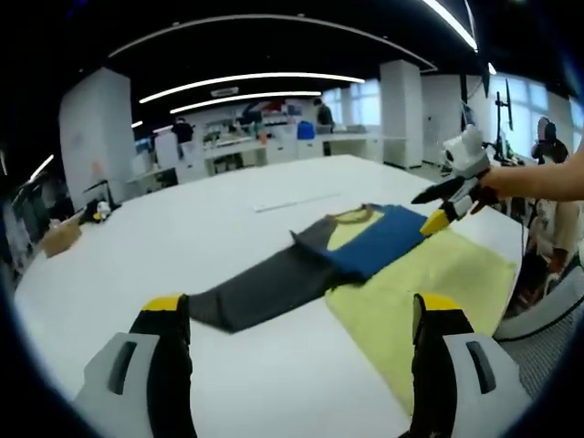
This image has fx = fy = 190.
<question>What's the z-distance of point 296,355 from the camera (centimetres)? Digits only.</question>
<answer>19.4</answer>
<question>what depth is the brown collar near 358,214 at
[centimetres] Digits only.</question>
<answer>47.1</answer>
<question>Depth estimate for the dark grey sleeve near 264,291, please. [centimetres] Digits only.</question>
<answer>28.3</answer>
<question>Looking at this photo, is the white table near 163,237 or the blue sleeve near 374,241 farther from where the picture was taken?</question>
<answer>white table</answer>
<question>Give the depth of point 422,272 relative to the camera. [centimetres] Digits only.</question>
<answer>28.9</answer>
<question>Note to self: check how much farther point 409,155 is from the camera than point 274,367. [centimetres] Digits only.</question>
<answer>336.8</answer>
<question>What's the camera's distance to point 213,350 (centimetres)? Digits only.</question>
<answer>19.6</answer>
